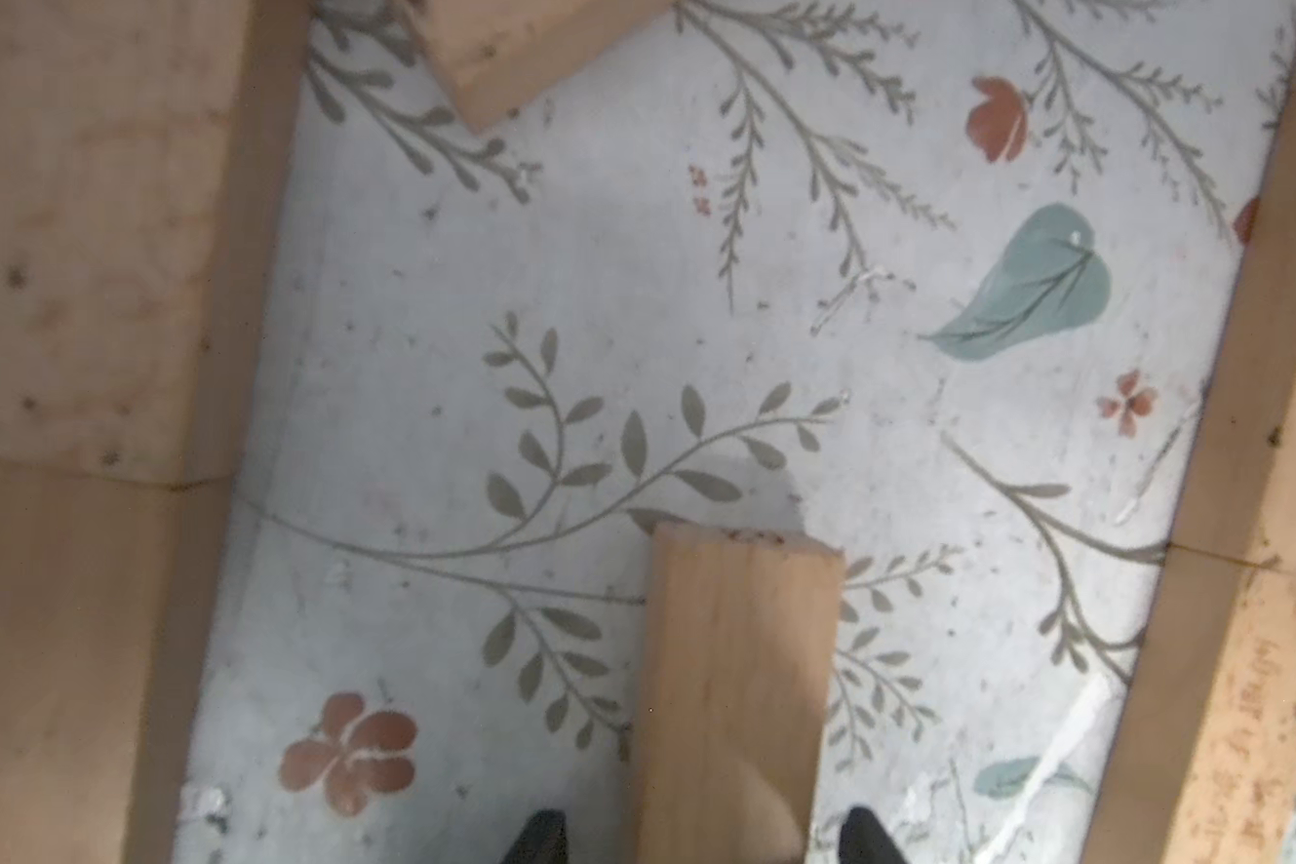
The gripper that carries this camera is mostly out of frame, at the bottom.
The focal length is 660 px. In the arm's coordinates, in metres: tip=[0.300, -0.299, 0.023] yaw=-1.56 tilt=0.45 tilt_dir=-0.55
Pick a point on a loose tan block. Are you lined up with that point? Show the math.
Loose tan block: at (729, 700)
Going straight down, the gripper lands at: (698, 842)
Error right in the picture ~ 0.000 m
Error up in the picture ~ 0.025 m
Picture right, in the arm's axes = (cos(yaw), sin(yaw)) = (cos(-1.56), sin(-1.56)) = (0.011, -1.000)
Picture up, in the arm's axes = (-sin(yaw), cos(yaw)) = (1.000, 0.011)
Move = error right * picture right + error up * picture up = 0.000 * (0.011, -1.000) + 0.025 * (1.000, 0.011) = (0.025, 0.000) m
Target = tip + move = (0.300, -0.299) + (0.025, 0.000) = (0.325, -0.299) m
Length of the move = sqrt(0.025**2 + 0.000**2) = 0.025 m
Lined up (within 0.02 m)? 0.025 >= 0.02, so no
